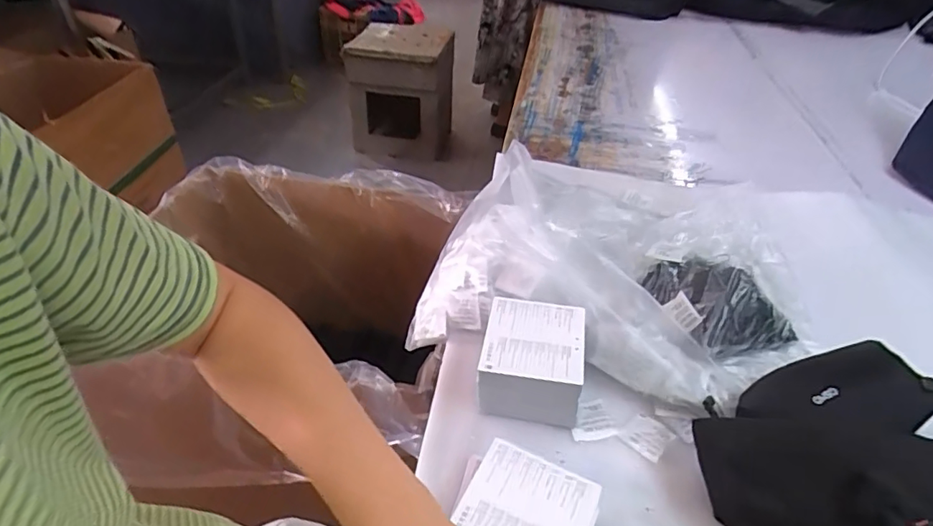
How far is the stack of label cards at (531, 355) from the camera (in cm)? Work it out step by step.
Edges: (532, 301), (532, 422)
Physical size ≈ 11.6 cm
Size in pixels = 422 - 301 = 121 px
Focal length ≈ 550 px
Distance = focal length · physical size / size in pixels = 550 · 11.6 / 121 = 52.7 cm
